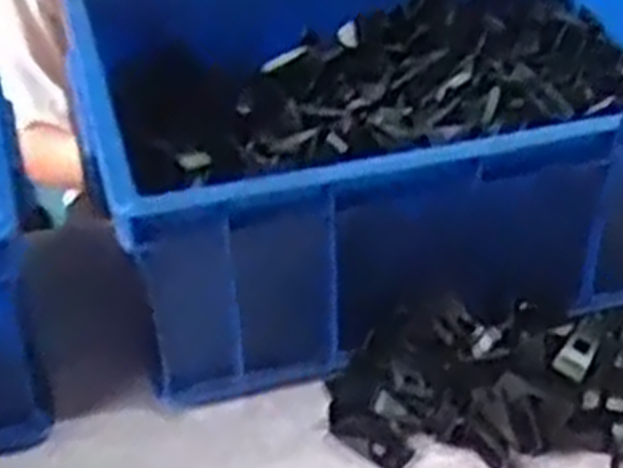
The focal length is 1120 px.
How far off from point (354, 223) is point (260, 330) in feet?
0.39

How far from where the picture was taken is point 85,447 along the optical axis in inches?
21.54

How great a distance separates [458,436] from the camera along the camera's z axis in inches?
21.46

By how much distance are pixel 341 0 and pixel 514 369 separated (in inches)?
12.10

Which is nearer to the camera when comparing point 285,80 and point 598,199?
point 598,199

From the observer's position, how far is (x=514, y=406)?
0.53 metres

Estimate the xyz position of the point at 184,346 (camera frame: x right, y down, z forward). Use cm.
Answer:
(-6.1, 5.5, 54.9)

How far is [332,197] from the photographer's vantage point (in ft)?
1.68

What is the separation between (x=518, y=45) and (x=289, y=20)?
6.00 inches

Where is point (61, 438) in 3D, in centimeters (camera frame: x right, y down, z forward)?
(-12.1, 9.9, 55.3)

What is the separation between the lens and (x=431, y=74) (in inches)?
28.44

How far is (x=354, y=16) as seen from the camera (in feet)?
2.45

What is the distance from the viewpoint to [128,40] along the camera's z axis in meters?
0.71

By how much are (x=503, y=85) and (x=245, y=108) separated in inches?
6.90

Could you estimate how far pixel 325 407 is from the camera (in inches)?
22.17

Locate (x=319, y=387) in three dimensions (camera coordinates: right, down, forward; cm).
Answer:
(0.4, 7.9, 57.6)

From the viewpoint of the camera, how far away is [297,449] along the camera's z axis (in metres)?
0.55

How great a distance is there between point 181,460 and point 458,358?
0.14 m

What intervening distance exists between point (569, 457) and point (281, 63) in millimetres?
323
